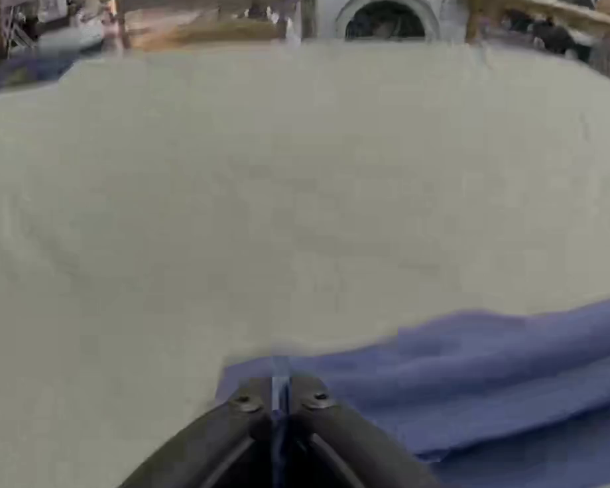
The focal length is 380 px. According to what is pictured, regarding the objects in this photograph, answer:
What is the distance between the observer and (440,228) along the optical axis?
0.37 m

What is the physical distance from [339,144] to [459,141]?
0.601 feet

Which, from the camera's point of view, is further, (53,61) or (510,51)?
(510,51)

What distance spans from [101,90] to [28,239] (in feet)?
1.51

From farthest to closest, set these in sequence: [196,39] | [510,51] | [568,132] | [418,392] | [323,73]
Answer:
[196,39] → [510,51] → [323,73] → [568,132] → [418,392]

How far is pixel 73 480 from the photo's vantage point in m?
0.18

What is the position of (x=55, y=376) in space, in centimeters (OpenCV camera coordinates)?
(-18.3, 10.4, 23.1)

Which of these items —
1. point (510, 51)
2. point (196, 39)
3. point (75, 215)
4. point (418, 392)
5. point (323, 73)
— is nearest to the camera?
point (418, 392)

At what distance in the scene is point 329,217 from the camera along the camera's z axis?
37.7 centimetres

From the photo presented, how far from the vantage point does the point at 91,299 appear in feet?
0.94

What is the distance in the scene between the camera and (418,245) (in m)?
0.35

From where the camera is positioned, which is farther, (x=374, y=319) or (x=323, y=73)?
(x=323, y=73)

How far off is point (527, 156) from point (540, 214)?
147 mm

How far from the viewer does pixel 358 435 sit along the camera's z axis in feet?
0.28

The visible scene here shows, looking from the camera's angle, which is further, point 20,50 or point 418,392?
point 20,50

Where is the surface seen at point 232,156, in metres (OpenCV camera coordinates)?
(-0.090, -0.109, 0.457)

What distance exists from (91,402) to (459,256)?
0.33 m

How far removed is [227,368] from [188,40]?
1708 millimetres

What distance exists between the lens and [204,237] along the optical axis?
34.8cm

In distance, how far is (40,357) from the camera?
0.788 ft

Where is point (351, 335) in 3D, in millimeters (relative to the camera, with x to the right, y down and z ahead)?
(35, 69, 278)

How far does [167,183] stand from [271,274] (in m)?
0.18

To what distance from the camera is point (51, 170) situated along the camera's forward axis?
42.9cm
